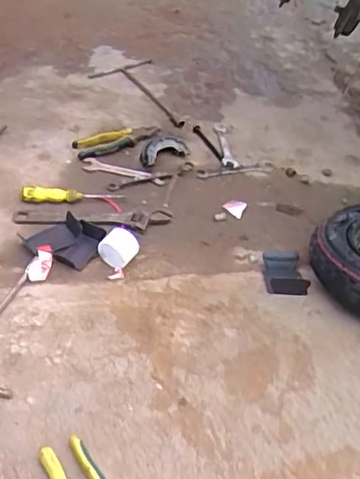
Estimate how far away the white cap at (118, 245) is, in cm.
89.5
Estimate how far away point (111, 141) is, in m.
1.113
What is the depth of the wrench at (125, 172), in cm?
106.6
